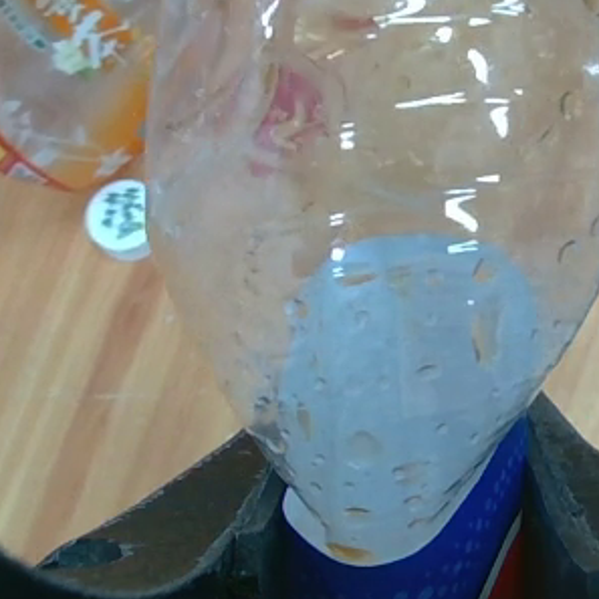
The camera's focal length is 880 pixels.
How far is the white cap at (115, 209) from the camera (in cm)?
34.3
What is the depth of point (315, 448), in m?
0.08
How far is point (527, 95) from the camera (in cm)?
7.6
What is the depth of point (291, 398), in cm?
7.3
